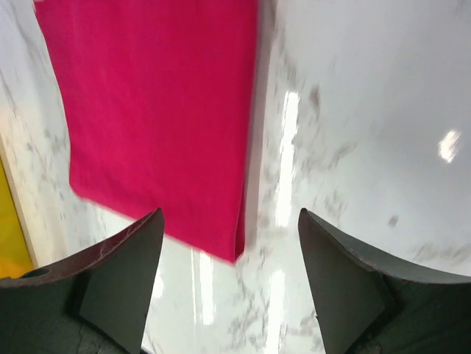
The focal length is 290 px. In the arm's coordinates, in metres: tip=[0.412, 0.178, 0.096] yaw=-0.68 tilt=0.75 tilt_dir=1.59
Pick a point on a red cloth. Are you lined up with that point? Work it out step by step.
Red cloth: pixel (154, 74)
Going straight down, the gripper lands at: (288, 175)
Offset right in the picture ≈ -0.121 m
Offset up in the picture ≈ 0.075 m
Picture right, in the arm's axes = (cos(yaw), sin(yaw)) = (cos(-0.68), sin(-0.68)) = (0.778, -0.629)
Picture up, in the arm's axes = (-sin(yaw), cos(yaw)) = (0.629, 0.778)
Move = offset right × picture right + offset up × picture up = -0.121 × (0.778, -0.629) + 0.075 × (0.629, 0.778) = (-0.047, 0.134) m
Target = tip + move = (0.412, 0.178) + (-0.047, 0.134) = (0.365, 0.312) m
Distance to move = √((-0.047)² + 0.134²) = 0.142 m
Lined up (within 0.02 m)? 0.142 ≥ 0.02, so no
